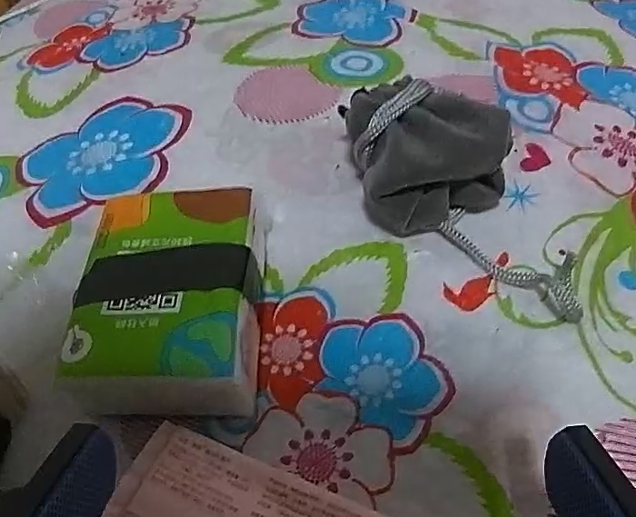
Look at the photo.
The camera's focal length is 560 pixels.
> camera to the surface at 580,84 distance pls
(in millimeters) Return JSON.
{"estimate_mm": 268}
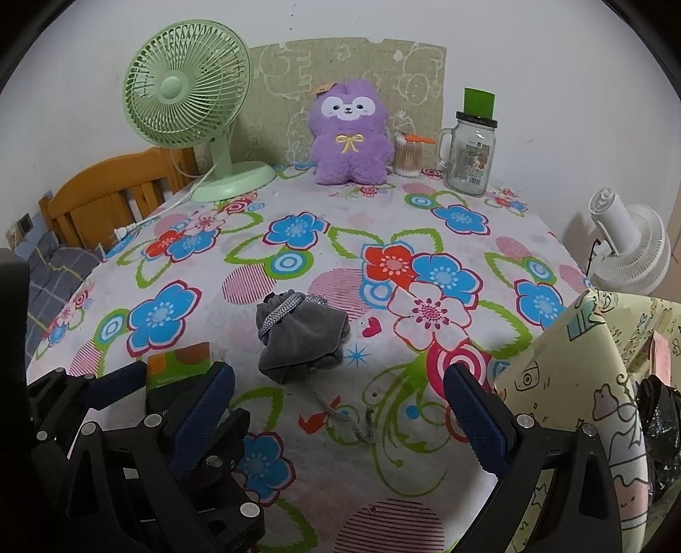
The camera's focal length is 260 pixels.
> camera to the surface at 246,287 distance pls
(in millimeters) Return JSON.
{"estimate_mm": 230}
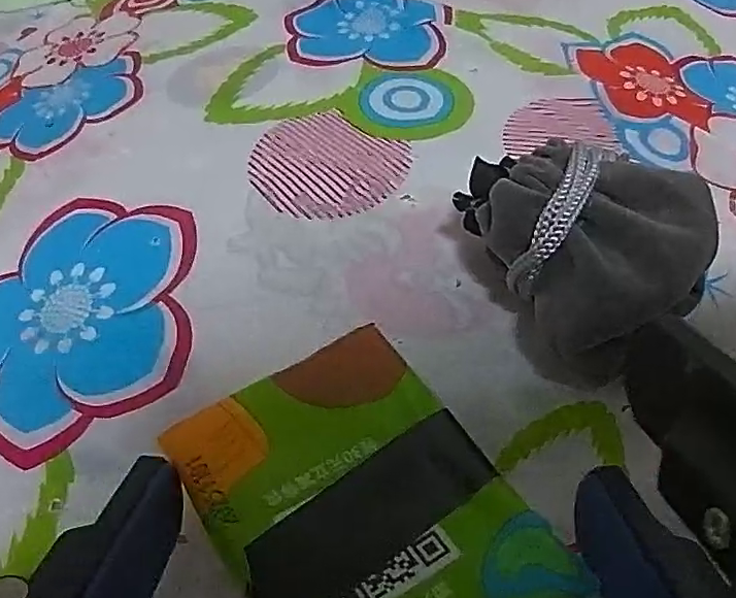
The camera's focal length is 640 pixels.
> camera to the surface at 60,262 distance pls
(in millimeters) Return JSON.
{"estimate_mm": 183}
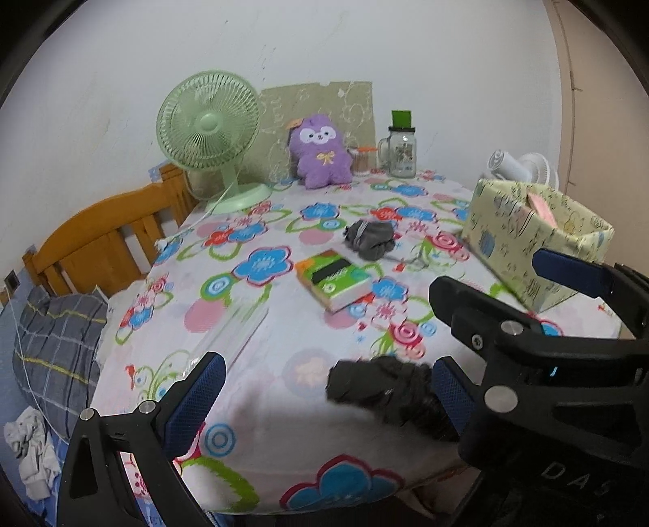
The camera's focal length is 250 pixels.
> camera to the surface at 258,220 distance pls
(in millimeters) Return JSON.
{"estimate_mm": 456}
